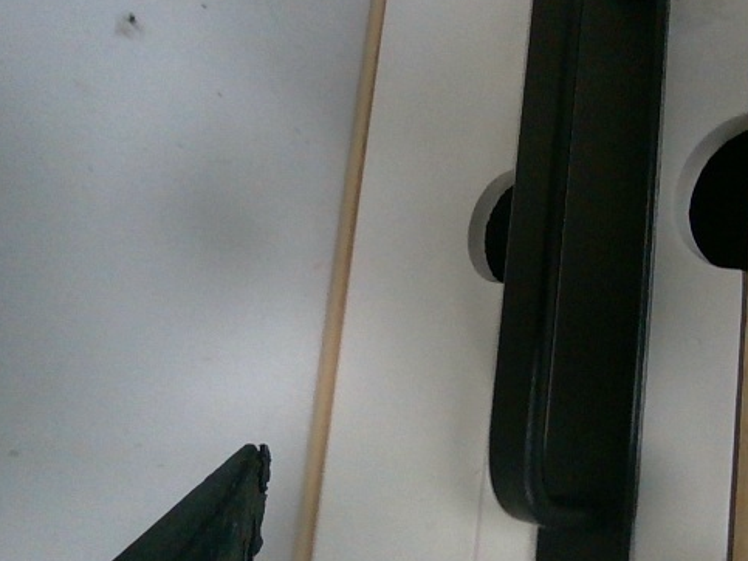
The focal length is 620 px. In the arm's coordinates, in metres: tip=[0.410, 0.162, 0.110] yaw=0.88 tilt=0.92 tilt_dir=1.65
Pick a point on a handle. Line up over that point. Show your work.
Handle: at (544, 422)
Going straight down, the gripper lands at: (116, 382)
Error right in the picture ≈ 0.043 m
Error up in the picture ≈ -0.001 m
Picture right, in the arm's axes = (cos(yaw), sin(yaw)) = (cos(0.88), sin(0.88)) = (0.637, 0.771)
Picture up, in the arm's axes = (-sin(yaw), cos(yaw)) = (-0.771, 0.637)
Move = error right × picture right + error up × picture up = 0.043 × (0.637, 0.771) + (-0.001) × (-0.771, 0.637) = (0.028, 0.033) m
Target = tip + move = (0.410, 0.162) + (0.028, 0.033) = (0.438, 0.195) m
Length of the move = √(0.028² + 0.033²) = 0.043 m
Lined up before the move (within 0.02 m)? 0.043 ≥ 0.02, so no
